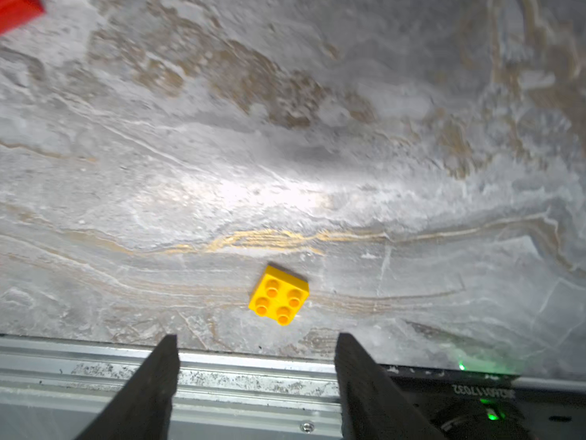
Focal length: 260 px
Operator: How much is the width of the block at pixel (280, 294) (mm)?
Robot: 32 millimetres
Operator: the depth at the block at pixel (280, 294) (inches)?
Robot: 6.9 inches
